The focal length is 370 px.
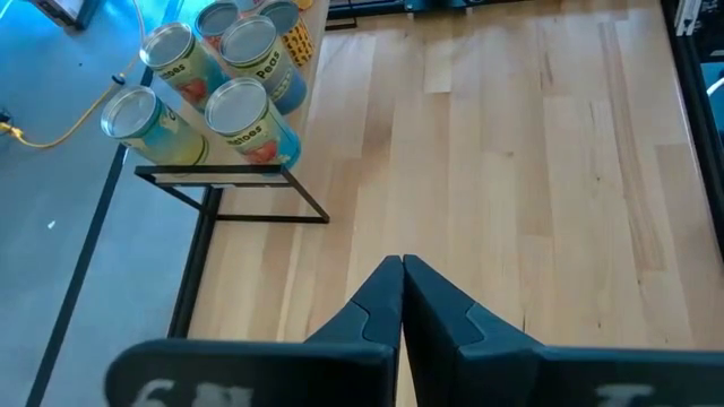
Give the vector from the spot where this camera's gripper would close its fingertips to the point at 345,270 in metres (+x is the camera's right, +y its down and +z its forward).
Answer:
(-0.039, 0.074, 0.430)

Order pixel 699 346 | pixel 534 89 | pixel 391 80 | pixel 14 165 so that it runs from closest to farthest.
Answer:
pixel 699 346 → pixel 534 89 → pixel 391 80 → pixel 14 165

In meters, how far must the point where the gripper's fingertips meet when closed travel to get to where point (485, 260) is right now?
0.42

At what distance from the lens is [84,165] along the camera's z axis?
6.265 feet

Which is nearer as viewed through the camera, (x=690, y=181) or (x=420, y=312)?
(x=420, y=312)

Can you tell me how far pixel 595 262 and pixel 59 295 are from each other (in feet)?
6.83

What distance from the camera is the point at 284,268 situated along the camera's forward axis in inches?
22.11

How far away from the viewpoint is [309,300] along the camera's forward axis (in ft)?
1.76

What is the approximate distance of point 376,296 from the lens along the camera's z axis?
0.08 metres

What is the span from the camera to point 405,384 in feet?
1.53

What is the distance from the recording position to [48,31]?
2422 mm

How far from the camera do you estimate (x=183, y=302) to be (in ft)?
1.84

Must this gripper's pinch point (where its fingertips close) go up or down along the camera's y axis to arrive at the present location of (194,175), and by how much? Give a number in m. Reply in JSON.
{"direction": "up", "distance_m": 0.058}

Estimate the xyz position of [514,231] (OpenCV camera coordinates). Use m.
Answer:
(0.207, 0.033, 0.508)

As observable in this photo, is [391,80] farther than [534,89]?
Yes

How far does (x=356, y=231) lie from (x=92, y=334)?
1.59 meters

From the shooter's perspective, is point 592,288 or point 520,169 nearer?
point 592,288

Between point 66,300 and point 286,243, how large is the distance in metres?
1.65

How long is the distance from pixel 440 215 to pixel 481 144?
133mm

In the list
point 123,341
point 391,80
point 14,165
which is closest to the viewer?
point 391,80

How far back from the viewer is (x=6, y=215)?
1.89m

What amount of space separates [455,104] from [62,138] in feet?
7.64

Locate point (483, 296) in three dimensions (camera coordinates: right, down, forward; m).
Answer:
(0.158, 0.119, 0.486)

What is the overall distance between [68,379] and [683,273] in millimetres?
2018

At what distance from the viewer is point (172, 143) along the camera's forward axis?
43.0cm

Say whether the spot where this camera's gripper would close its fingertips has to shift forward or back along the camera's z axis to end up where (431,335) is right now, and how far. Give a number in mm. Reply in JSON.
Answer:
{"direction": "back", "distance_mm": 36}

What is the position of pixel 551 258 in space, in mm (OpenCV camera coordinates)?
(248, 68, 485)
